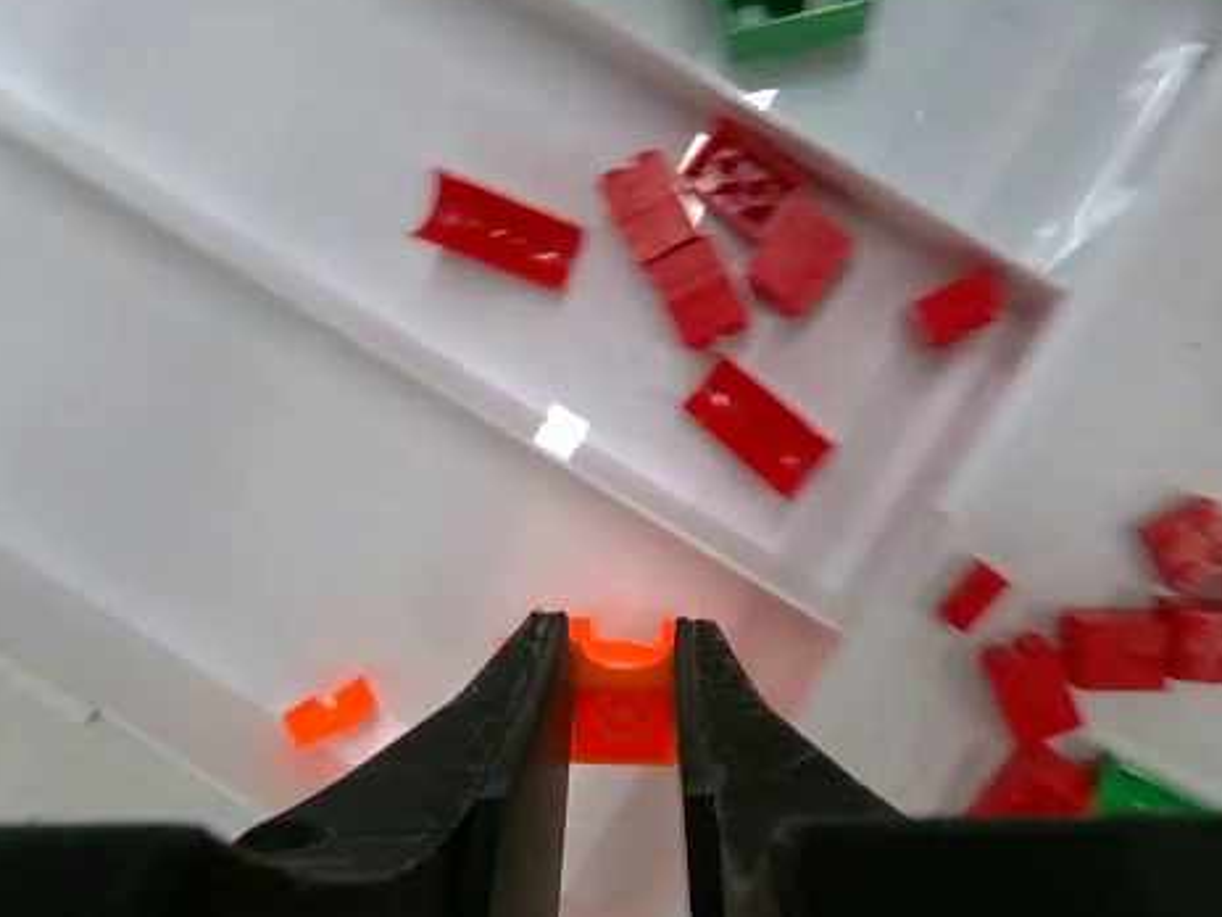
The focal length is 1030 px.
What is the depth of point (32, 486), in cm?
25.9
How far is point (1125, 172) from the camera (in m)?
0.22
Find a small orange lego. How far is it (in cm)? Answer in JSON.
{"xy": [622, 702], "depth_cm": 14.1}
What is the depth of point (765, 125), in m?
0.22
